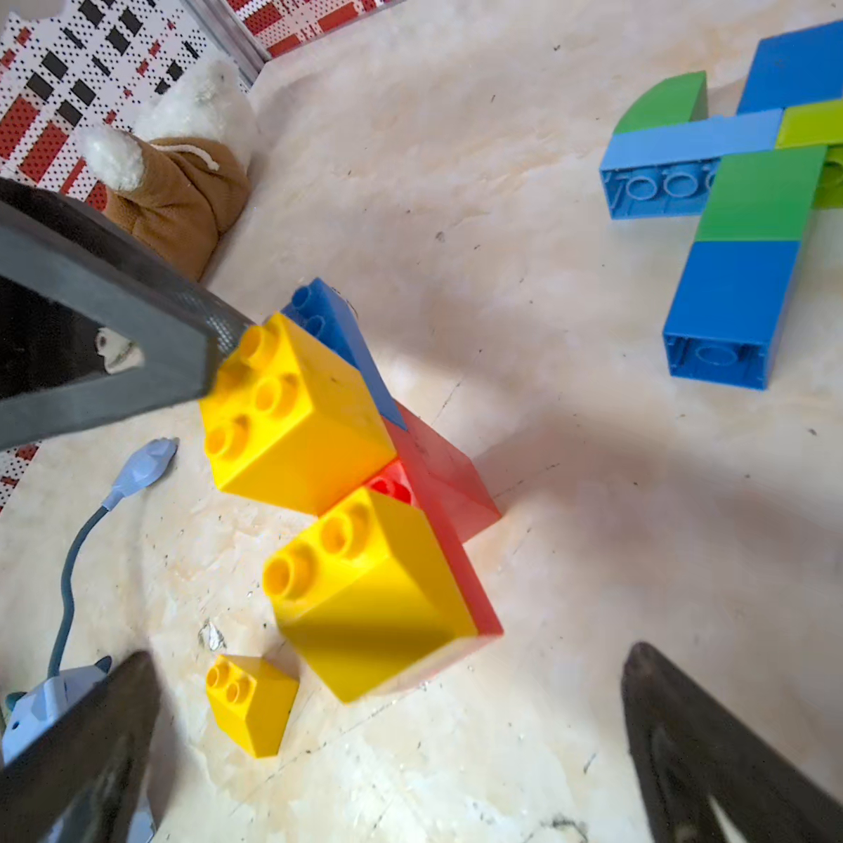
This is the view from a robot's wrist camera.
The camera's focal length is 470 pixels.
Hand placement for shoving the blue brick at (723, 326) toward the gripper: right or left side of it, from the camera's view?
right
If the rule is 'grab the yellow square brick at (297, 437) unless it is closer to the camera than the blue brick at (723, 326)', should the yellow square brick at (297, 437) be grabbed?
no
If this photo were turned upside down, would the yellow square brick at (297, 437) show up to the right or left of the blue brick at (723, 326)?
right
